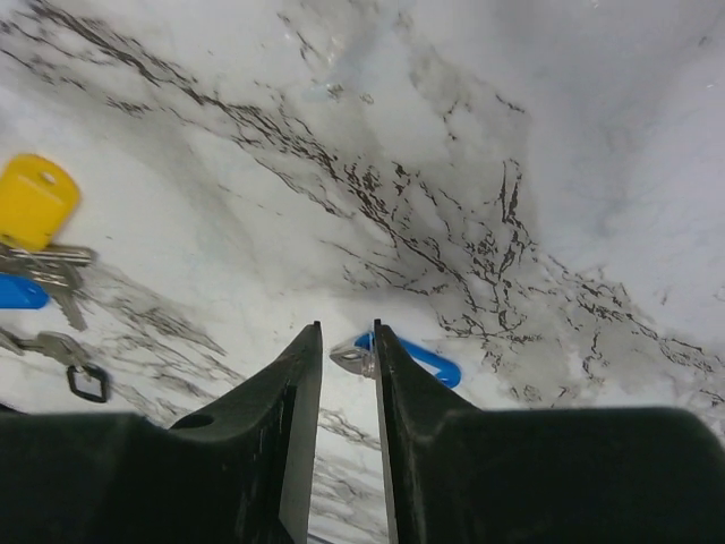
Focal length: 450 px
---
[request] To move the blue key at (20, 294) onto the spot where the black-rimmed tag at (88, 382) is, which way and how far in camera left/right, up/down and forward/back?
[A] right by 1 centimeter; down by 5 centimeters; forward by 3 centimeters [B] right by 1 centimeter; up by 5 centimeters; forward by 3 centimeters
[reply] [A]
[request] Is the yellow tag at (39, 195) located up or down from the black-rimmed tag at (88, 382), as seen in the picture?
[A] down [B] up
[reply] [B]
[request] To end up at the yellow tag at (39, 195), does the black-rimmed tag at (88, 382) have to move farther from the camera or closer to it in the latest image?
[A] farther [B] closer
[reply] [B]
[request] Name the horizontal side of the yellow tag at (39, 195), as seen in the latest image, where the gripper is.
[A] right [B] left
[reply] [A]
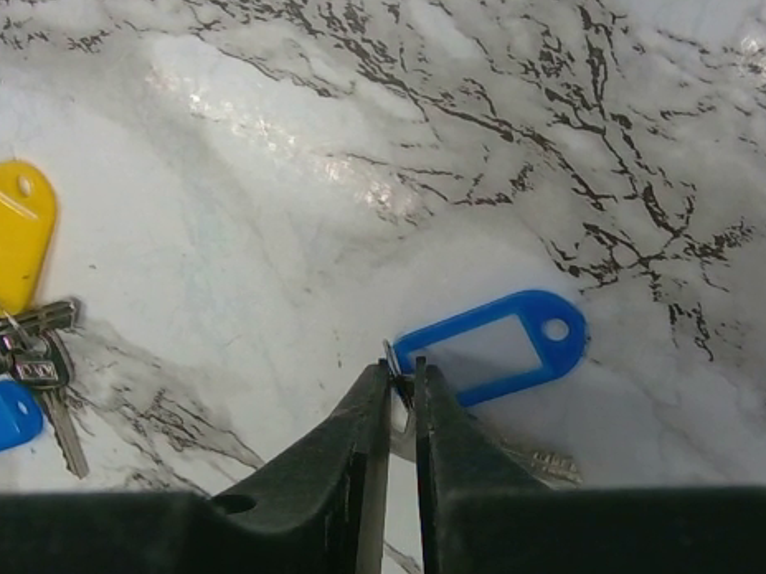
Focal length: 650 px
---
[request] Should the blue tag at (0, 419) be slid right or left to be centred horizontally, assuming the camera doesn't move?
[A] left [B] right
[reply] [B]
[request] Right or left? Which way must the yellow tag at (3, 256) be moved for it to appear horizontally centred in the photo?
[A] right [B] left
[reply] [A]
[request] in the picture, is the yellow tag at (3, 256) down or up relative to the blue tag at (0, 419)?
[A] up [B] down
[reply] [A]
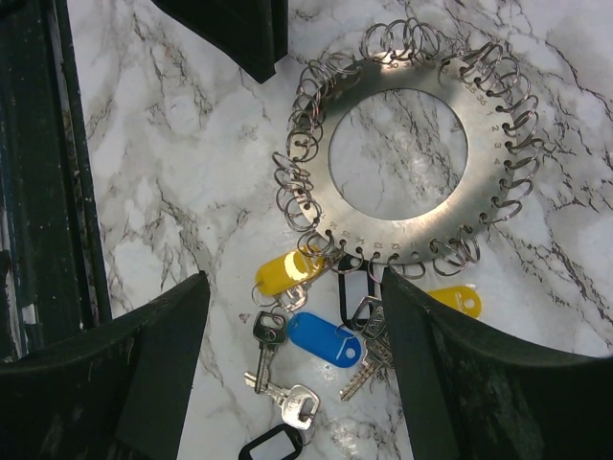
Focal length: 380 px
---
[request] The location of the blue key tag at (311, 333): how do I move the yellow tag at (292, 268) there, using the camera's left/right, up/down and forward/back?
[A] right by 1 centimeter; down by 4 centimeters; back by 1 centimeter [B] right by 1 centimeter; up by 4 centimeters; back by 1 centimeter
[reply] [A]
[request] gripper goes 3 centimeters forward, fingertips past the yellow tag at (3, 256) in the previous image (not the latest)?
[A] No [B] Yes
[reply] [A]
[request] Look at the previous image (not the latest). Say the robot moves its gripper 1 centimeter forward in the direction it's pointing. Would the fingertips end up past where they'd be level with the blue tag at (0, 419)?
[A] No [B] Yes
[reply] [A]
